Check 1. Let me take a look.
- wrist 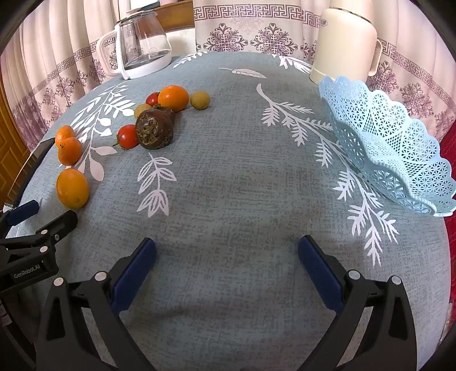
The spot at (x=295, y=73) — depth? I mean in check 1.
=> 0.303 m
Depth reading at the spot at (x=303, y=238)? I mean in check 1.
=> 0.098 m
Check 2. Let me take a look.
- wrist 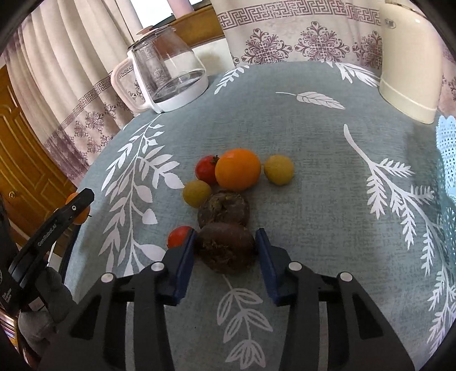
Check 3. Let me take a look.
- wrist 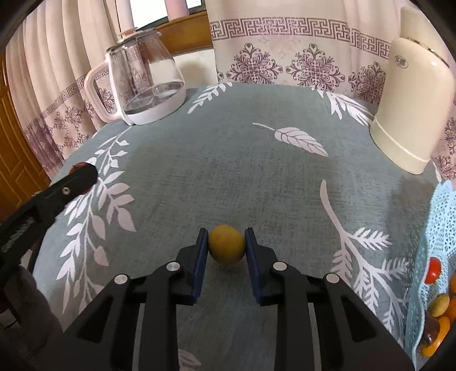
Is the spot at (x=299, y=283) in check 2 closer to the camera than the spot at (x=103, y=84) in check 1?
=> yes
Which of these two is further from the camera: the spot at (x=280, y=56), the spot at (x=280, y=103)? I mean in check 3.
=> the spot at (x=280, y=56)
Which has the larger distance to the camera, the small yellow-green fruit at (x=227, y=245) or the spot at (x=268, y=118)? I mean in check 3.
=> the spot at (x=268, y=118)
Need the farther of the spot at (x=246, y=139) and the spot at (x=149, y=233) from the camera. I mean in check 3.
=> the spot at (x=246, y=139)
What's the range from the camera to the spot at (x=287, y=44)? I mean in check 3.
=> 0.288 m
